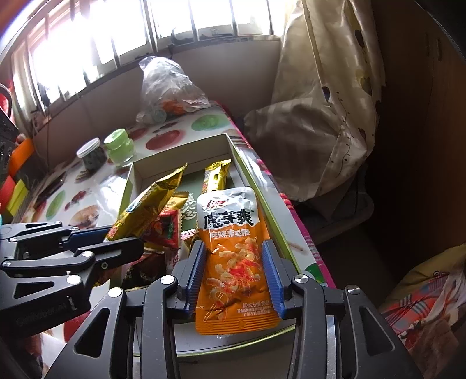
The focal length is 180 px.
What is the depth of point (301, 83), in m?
0.484
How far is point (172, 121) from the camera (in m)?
0.437
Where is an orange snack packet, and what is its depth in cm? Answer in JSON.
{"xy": [233, 300], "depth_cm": 9.6}
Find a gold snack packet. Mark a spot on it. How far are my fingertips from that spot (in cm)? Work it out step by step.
Where the fingertips would meet: at (233, 247), depth ≈ 12.9 cm
Gold snack packet: at (215, 173), depth ≈ 20.3 cm
Forward = object depth - fingertip depth = 20.3 - 12.9 = 7.4 cm
Right of the fingertips ≈ -2.0 cm
Down from the fingertips ≈ -6.6 cm
Total distance = sqrt(forward^2 + right^2 + down^2) = sqrt(7.4^2 + (-2.0)^2 + (-6.6)^2) = 10.1 cm
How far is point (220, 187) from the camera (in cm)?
18.8
